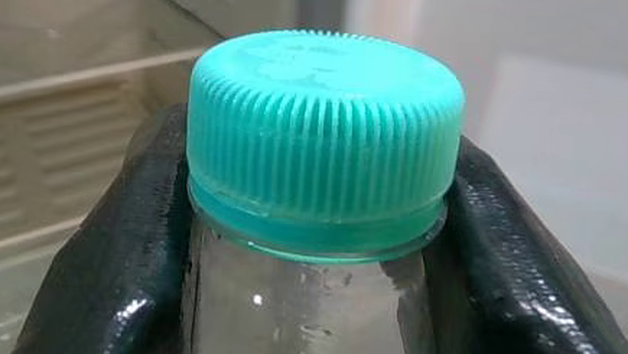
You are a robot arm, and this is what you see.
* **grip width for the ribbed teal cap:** 31 millimetres
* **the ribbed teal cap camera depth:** 59 millimetres
